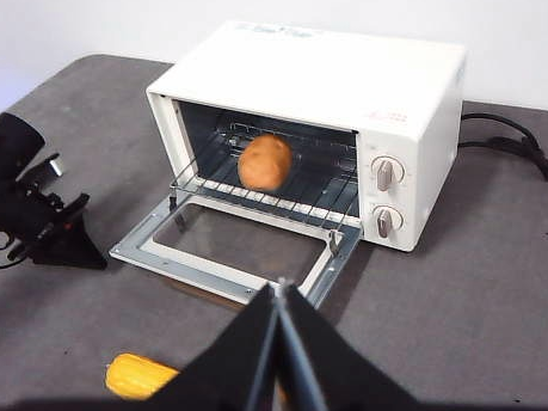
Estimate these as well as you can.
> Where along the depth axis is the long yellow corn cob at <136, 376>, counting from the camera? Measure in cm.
Looking through the camera, the long yellow corn cob at <136, 376> is about 57.2 centimeters away.
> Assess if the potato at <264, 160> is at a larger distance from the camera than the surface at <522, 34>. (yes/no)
no
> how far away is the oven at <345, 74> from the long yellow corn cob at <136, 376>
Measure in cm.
The vector from the long yellow corn cob at <136, 376> to the oven at <345, 74> has a length of 41.9 centimeters.
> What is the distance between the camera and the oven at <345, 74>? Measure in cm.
The camera is separated from the oven at <345, 74> by 65.3 centimeters.
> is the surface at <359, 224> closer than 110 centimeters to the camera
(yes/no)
yes
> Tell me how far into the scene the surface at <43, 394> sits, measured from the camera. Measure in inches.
The depth of the surface at <43, 394> is 24.3 inches.
